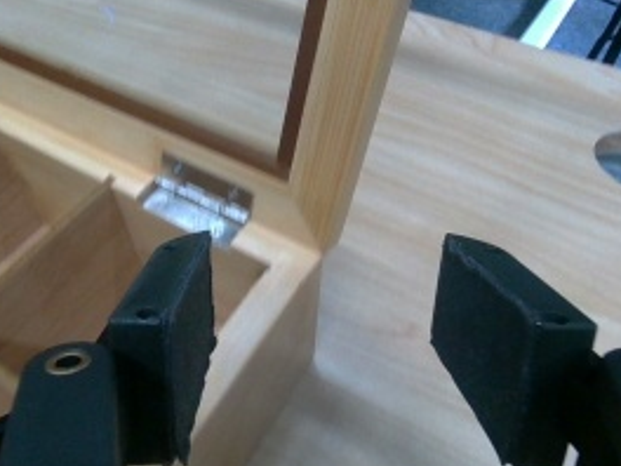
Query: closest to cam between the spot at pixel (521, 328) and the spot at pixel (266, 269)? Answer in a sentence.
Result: The closer one is the spot at pixel (521, 328).
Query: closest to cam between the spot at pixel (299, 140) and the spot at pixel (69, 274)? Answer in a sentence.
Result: The closer one is the spot at pixel (299, 140).
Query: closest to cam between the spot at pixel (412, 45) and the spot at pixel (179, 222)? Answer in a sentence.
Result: The closer one is the spot at pixel (179, 222).
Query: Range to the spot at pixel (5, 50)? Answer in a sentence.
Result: It's about 19.9 cm away.
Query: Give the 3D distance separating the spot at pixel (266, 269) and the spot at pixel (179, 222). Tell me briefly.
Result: Best guess: 3.5 cm.
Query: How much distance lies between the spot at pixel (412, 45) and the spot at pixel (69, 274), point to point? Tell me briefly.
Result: roughly 28.6 cm
